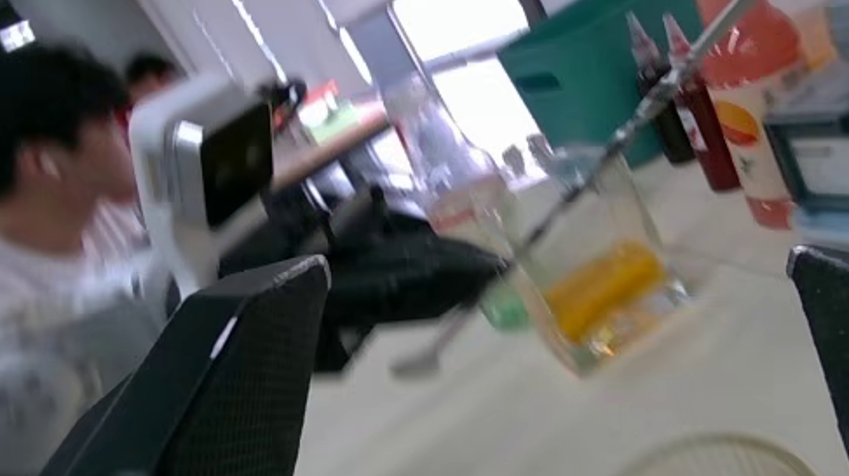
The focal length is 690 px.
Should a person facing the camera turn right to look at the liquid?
no
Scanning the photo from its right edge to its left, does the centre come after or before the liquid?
after
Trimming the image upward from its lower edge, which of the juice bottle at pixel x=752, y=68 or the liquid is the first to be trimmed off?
the liquid
